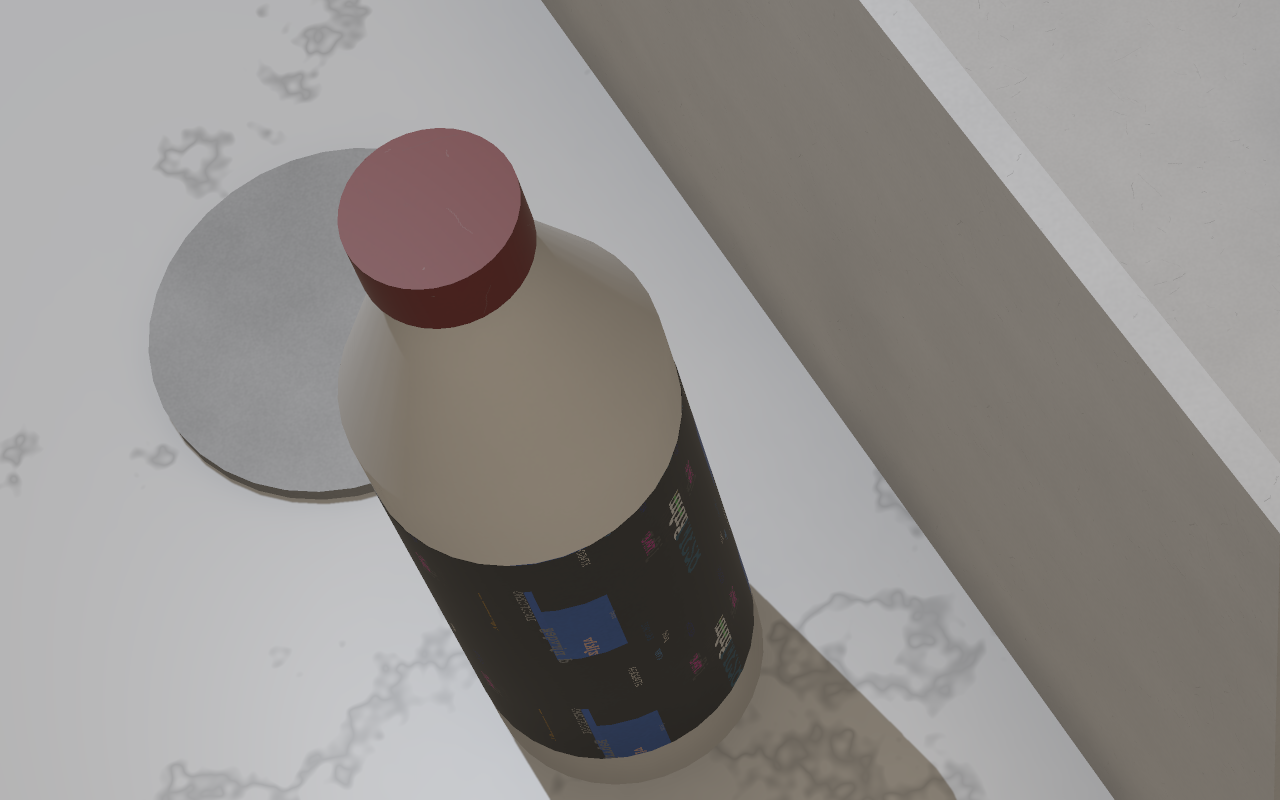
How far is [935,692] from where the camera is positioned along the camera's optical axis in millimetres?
651

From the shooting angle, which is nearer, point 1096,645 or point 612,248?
point 1096,645

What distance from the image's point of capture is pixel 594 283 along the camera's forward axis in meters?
0.537

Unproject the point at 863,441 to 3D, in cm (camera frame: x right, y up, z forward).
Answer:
(4.7, -0.9, 67.3)

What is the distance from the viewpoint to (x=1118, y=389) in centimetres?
45.2

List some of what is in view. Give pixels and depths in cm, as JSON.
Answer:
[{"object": "bottle", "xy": [542, 465], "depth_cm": 53.5}]

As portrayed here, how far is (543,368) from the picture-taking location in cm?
52.6

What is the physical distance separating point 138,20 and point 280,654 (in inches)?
6.88

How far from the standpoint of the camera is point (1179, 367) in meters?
0.430

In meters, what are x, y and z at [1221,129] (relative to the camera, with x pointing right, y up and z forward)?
(0.128, 0.060, 0.697)

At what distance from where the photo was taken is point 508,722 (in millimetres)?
650

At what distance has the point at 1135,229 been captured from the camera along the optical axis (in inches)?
27.13

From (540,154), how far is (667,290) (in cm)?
4.9

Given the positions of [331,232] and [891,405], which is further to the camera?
[331,232]

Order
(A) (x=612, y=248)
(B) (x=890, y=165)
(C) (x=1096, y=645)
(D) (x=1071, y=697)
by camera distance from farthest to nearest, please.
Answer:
1. (A) (x=612, y=248)
2. (D) (x=1071, y=697)
3. (C) (x=1096, y=645)
4. (B) (x=890, y=165)

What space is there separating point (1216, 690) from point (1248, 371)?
18.1 centimetres

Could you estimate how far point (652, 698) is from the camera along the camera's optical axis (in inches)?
24.35

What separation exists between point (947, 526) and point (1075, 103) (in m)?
0.120
